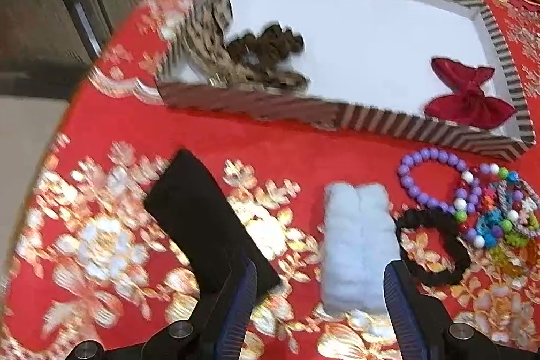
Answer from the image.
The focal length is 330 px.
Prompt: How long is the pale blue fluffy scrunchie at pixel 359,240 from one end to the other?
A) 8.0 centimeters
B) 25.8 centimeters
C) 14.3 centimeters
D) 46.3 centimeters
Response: A

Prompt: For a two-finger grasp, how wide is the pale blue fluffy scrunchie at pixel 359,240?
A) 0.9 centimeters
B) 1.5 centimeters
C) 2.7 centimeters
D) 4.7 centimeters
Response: D

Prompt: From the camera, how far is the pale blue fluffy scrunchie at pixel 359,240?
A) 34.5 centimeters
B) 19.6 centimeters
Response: B

